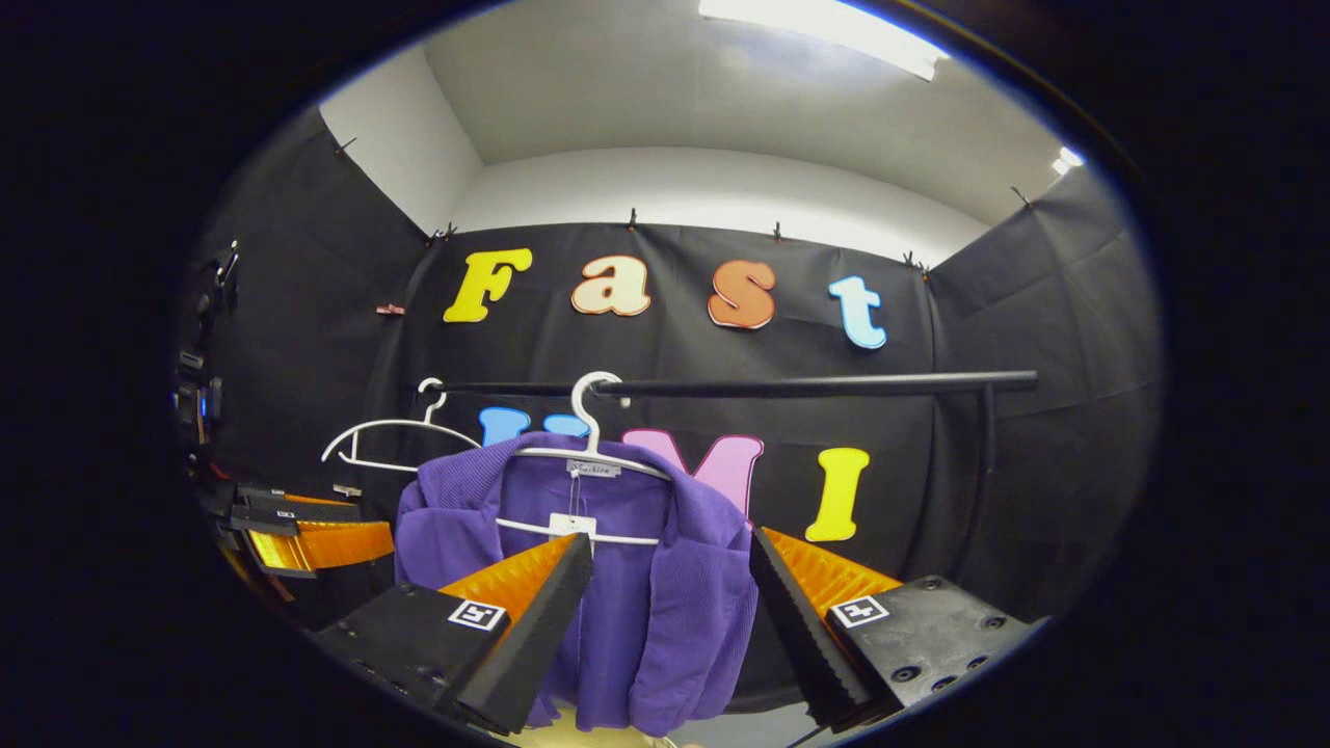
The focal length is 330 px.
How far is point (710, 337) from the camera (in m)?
0.857
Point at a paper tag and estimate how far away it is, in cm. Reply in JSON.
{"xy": [588, 469], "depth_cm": 31.0}
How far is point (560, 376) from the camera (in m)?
0.828
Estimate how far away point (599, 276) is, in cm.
92.1
